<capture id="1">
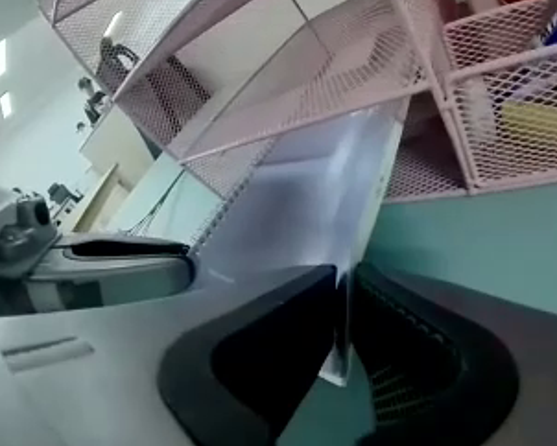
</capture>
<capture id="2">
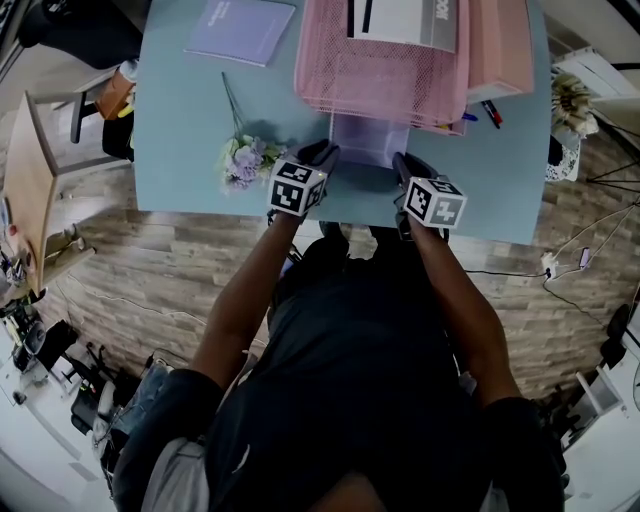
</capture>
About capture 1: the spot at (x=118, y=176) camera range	172.0 cm
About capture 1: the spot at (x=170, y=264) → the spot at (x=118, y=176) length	181.9 cm
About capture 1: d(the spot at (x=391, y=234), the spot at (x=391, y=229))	0.4 cm
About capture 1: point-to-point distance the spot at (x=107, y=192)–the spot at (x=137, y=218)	121.9 cm
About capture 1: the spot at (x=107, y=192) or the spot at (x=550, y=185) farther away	the spot at (x=107, y=192)
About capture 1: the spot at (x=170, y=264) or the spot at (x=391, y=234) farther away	the spot at (x=170, y=264)
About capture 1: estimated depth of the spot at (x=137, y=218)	55.3 cm
